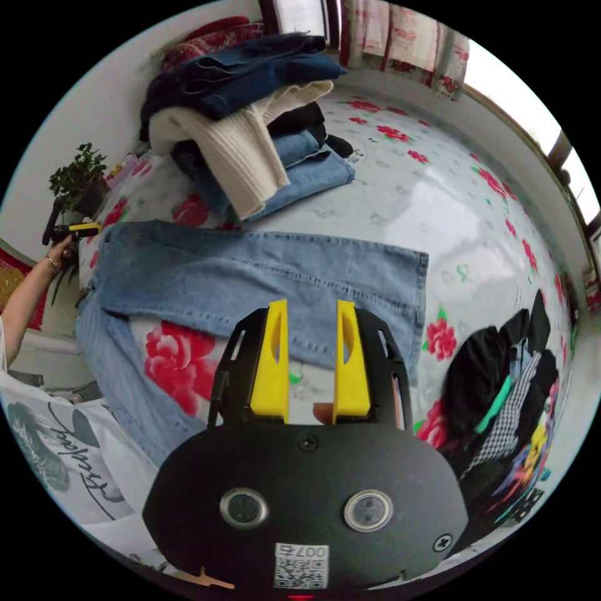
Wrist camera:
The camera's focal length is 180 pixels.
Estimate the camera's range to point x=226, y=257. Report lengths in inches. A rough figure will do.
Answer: From where the picture was taken, point x=226, y=257 is about 12in away.
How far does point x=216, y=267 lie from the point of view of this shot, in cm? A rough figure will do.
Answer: The camera sees point x=216, y=267 at a depth of 30cm.
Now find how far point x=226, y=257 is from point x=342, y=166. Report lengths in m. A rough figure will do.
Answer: The estimated distance from point x=226, y=257 to point x=342, y=166 is 0.34m.
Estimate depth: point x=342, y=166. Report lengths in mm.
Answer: The range from the camera to point x=342, y=166 is 337mm.
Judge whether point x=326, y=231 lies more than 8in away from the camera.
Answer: Yes
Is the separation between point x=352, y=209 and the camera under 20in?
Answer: Yes
